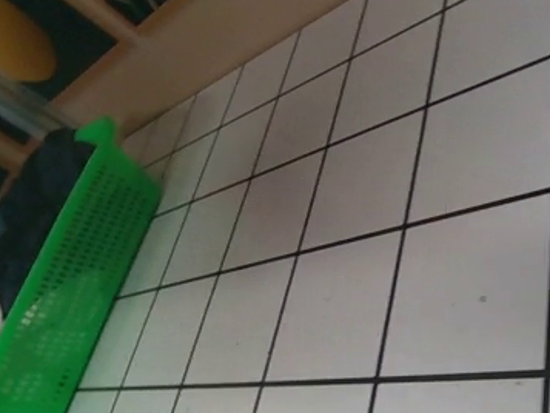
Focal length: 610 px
Estimate the true distance between pixel (6,171) and pixel (305,182).
(a) 57.7 cm
(b) 32.5 cm
a
How much distance separates the camera from pixel (71,99)?
(a) 388.8 cm
(b) 43.8 cm
(c) 187.8 cm
(d) 90.7 cm
d
What distance separates pixel (287,97) from pixel (71,99)?
(a) 148.9 cm
(b) 43.2 cm
(c) 80.2 cm
(d) 276.6 cm
b
Hey, which is nearer the camera, pixel (150,267) or pixel (305,182)?
(a) pixel (305,182)
(b) pixel (150,267)
a
